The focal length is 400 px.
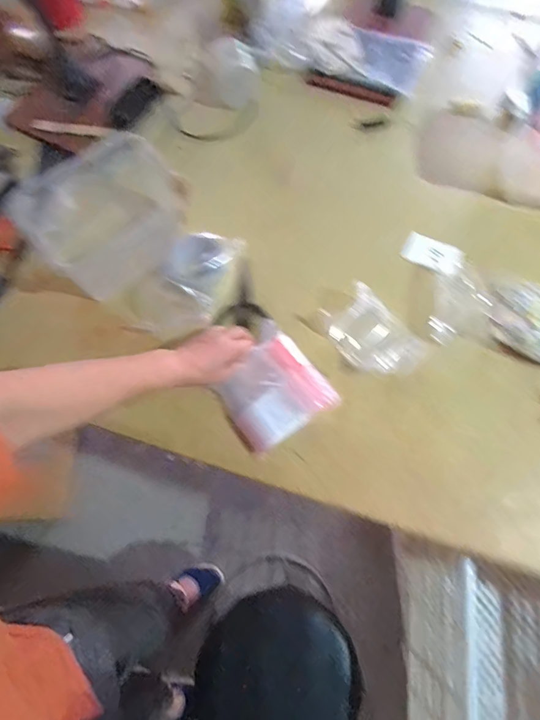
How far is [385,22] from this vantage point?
0.88 m

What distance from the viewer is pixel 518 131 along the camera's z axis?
2.490 ft

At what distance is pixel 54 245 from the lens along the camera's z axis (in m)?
0.75

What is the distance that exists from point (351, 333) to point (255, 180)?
388mm

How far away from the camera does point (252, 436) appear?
59.2 centimetres

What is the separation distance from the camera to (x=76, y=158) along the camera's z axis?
27.09 inches

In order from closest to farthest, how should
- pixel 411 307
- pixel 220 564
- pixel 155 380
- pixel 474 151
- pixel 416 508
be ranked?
pixel 155 380 → pixel 416 508 → pixel 411 307 → pixel 474 151 → pixel 220 564

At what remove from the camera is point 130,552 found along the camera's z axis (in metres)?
1.26

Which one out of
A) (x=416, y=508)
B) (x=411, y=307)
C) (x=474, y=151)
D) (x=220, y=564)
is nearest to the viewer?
(x=416, y=508)

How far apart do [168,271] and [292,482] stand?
0.40 metres

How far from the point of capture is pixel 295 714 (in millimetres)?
719

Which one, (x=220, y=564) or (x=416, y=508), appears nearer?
(x=416, y=508)

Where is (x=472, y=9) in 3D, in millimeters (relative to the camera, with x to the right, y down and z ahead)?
(444, -767, 876)

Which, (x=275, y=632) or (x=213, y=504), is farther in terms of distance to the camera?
(x=213, y=504)

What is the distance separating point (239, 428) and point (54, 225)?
511 mm

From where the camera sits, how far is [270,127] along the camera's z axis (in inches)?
32.33

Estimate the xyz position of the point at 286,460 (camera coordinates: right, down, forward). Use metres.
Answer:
(0.026, 0.153, 0.611)

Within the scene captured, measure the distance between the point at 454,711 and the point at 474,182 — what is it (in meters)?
0.94

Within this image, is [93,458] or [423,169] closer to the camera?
[423,169]

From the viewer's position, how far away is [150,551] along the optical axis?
1.26 metres

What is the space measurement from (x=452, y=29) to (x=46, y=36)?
878 mm

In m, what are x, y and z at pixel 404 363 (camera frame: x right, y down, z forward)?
(0.221, 0.006, 0.659)

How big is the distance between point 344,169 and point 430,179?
0.18 metres
